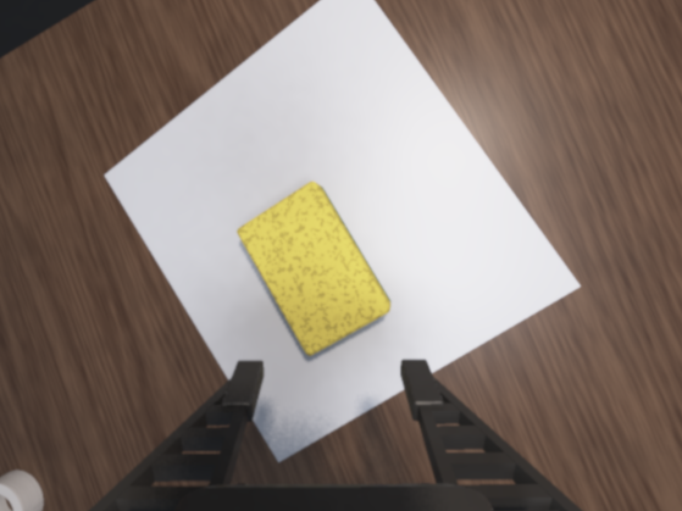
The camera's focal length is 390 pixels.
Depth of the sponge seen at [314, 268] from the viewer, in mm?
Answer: 263 mm
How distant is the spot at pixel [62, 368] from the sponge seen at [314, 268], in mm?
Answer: 250 mm
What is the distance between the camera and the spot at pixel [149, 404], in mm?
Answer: 318 mm
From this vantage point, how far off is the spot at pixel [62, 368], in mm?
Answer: 330 mm
